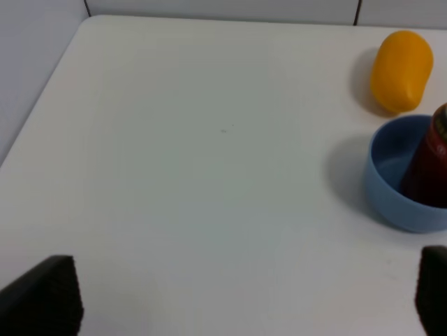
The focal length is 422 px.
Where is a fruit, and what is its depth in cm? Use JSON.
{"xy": [401, 70], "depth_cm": 47.5}
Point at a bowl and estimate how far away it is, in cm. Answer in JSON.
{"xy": [388, 199], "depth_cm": 38.5}
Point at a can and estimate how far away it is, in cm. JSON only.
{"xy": [429, 164], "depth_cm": 36.6}
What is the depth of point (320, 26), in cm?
61.5
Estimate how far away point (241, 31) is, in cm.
61.1
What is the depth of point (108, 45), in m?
0.593
